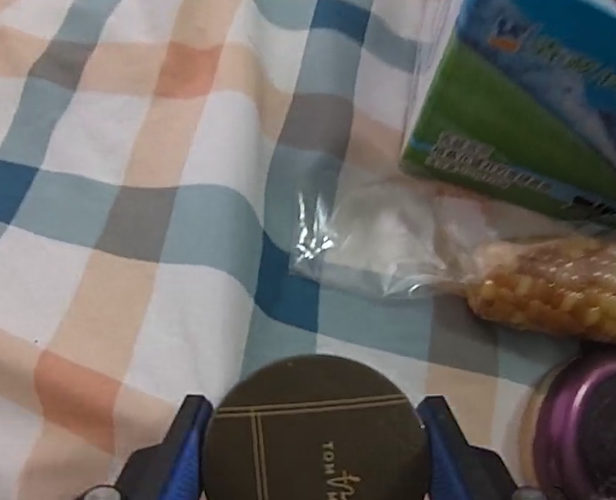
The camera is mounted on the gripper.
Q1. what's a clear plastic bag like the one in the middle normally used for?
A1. holding or wrapping food

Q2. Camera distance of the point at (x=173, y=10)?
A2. 21.2 centimeters

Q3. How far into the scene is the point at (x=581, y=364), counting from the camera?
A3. 16.8 centimeters

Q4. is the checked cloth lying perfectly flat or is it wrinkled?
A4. It's a bit wrinkled, with soft folds running through it.

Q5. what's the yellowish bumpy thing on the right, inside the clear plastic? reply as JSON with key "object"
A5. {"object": "corn cob"}

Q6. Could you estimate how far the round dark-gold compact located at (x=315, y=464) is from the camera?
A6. 9.5 centimeters

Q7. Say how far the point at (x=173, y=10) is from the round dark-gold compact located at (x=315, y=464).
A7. 21.4 centimeters

